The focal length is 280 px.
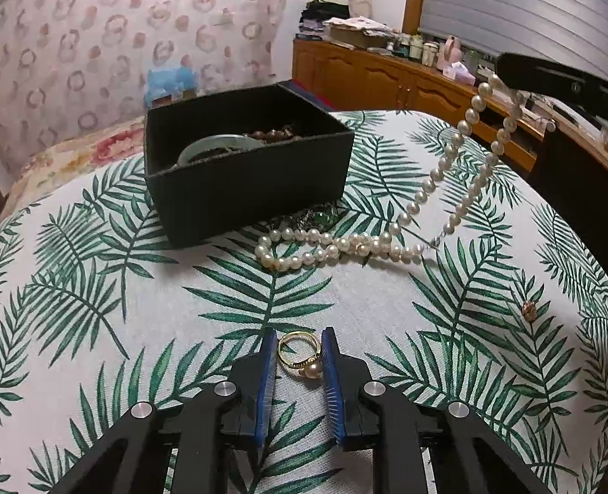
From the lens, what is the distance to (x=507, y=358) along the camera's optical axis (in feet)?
0.415

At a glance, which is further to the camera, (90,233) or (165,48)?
(165,48)

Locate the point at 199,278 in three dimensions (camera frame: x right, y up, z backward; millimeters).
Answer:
(-61, -18, -152)

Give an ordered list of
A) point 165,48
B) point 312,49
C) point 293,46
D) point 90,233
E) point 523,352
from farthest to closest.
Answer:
point 293,46 → point 312,49 → point 165,48 → point 90,233 → point 523,352

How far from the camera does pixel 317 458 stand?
93 mm

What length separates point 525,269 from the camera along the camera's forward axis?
7.00 inches

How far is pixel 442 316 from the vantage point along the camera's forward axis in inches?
5.73

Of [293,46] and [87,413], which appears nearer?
[87,413]

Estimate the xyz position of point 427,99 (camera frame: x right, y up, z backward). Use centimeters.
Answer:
(61.2, 74.8, -114.6)

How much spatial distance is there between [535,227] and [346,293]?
0.793 feet

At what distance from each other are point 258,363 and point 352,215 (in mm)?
134

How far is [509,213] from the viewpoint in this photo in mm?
228

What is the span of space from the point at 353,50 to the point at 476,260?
5.679 feet

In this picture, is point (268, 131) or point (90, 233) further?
point (268, 131)

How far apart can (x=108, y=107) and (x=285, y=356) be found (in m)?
2.077

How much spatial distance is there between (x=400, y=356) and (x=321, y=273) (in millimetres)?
65

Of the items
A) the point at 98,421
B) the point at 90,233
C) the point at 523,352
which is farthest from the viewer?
the point at 90,233

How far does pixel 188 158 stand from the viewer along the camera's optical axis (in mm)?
191

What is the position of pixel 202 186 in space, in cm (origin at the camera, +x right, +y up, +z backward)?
(-5.5, 3.4, -14.1)

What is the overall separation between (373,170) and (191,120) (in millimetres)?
172

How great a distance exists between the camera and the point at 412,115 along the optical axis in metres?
0.367

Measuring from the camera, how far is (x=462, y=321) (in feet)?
0.471

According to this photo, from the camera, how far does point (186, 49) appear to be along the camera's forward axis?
4.699ft
